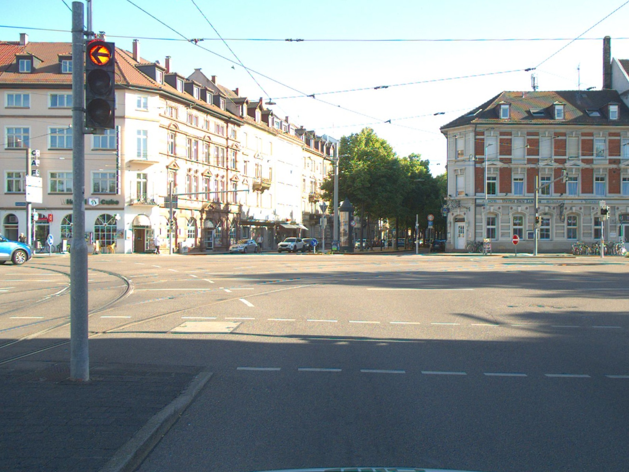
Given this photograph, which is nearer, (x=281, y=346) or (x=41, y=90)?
(x=281, y=346)

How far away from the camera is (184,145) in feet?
211

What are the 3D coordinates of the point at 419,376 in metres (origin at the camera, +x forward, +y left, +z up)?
(6.83, -1.13, -1.44)

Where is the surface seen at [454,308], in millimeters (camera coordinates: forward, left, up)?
(12674, -2823, -1391)

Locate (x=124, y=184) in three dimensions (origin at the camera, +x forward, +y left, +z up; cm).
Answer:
(5793, 1710, 445)

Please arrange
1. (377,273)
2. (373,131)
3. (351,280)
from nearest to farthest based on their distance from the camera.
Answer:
1. (351,280)
2. (377,273)
3. (373,131)

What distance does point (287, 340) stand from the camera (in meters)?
8.84

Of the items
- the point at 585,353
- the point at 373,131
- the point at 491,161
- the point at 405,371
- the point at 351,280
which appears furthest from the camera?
the point at 373,131

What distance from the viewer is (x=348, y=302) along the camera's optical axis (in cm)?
1342

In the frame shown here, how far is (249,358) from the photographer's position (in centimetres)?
754

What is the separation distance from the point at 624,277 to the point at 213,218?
5365 centimetres

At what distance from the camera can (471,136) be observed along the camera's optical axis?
5727 cm

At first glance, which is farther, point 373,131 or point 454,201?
point 373,131

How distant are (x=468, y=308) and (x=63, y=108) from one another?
53.7 metres

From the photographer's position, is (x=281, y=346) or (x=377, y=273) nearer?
(x=281, y=346)

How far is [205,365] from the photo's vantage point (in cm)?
708

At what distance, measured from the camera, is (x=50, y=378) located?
6414 millimetres

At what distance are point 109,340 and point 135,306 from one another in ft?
13.3

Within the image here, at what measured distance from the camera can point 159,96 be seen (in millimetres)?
59438

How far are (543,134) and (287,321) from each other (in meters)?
52.3

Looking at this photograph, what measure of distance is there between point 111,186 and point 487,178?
3438 cm

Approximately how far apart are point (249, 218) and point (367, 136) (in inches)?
735

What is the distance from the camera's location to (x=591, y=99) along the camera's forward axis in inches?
2379
